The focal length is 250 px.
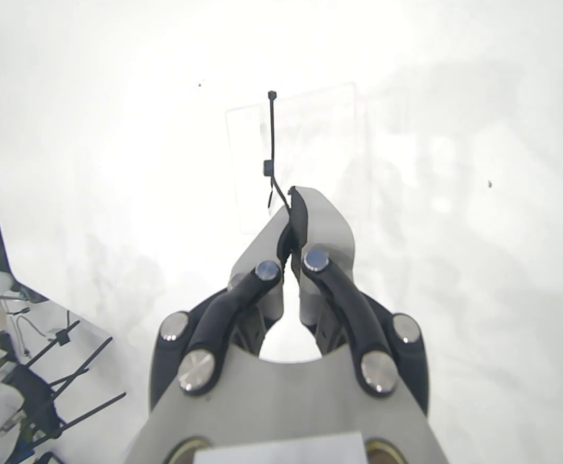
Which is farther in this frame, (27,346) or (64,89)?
(27,346)

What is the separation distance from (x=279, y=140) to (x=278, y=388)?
0.562ft

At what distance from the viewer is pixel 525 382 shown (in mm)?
156

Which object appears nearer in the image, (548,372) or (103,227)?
(548,372)

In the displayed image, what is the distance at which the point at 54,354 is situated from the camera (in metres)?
2.73

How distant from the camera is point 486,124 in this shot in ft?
0.41

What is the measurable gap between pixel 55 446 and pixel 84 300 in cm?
535.5

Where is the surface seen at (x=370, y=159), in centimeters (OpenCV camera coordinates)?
(6.6, -5.3, 16.1)

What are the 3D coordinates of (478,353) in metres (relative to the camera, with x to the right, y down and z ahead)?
(0.139, 0.084, 0.165)

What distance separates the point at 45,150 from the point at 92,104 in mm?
148

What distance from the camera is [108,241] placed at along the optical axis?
1.162 ft

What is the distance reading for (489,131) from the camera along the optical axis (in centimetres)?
12.5

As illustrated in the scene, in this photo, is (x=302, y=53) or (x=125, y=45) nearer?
(x=302, y=53)

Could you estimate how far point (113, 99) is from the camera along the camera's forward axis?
26.8 centimetres

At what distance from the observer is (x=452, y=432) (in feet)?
0.63

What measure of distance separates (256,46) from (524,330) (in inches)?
10.88

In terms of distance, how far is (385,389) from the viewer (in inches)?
2.48

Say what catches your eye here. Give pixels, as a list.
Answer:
- slim black nylon zip tie (268, 169)
